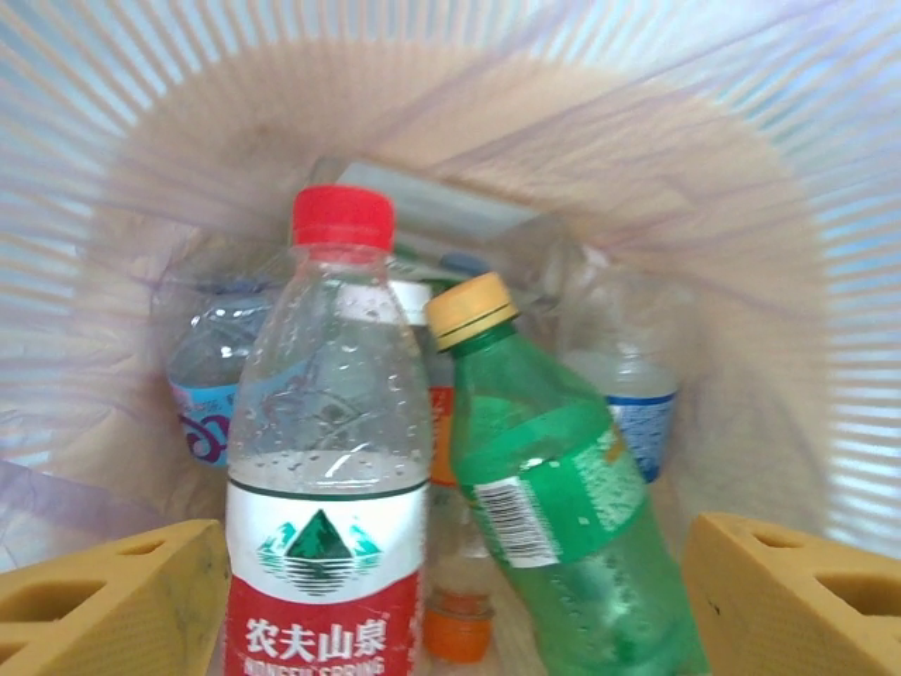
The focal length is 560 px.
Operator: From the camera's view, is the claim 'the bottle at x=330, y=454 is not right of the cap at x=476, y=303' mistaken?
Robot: no
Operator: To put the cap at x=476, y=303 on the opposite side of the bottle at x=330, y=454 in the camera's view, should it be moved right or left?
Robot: left
